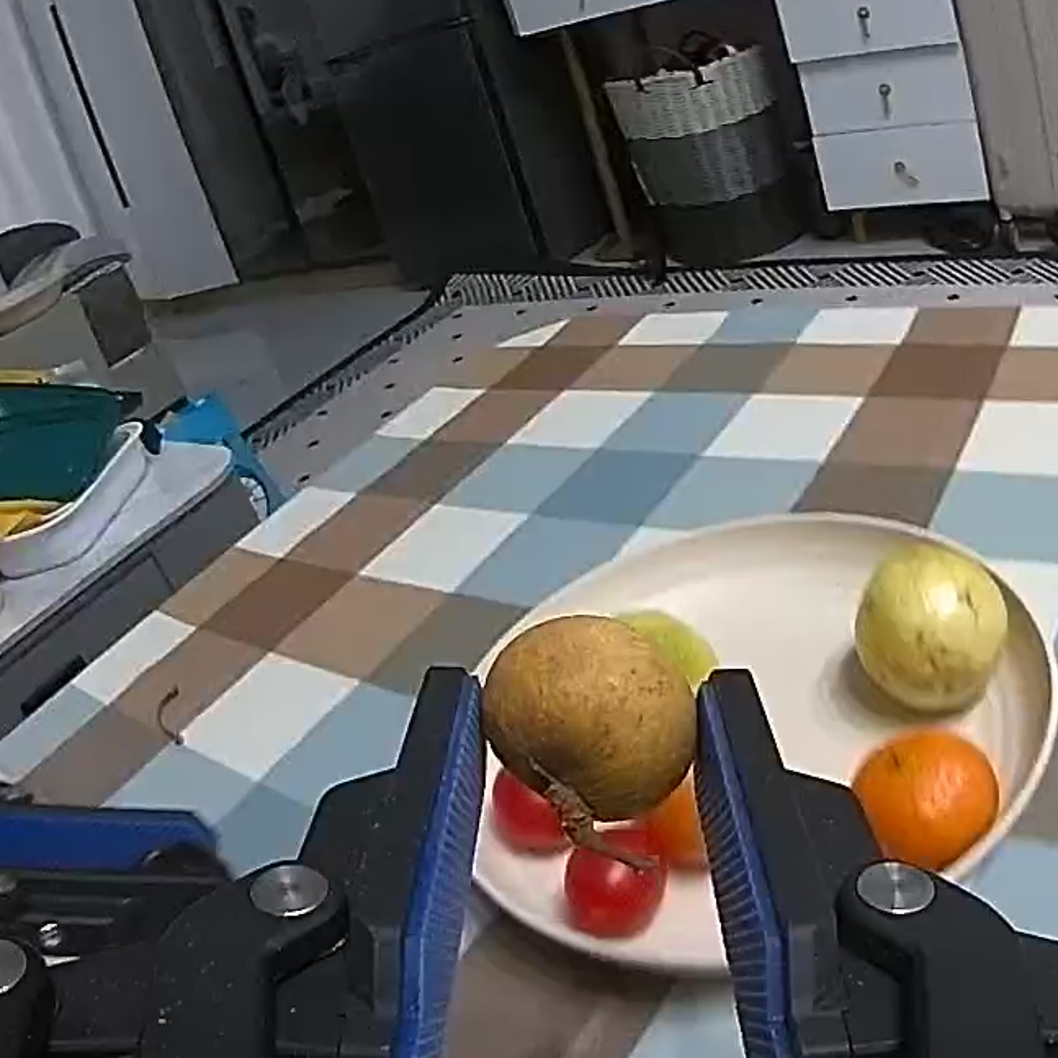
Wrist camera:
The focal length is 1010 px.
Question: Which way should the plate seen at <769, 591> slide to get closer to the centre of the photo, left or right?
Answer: left

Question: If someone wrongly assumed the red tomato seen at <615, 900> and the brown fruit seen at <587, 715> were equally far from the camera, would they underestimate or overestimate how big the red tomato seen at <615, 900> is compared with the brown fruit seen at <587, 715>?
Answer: underestimate

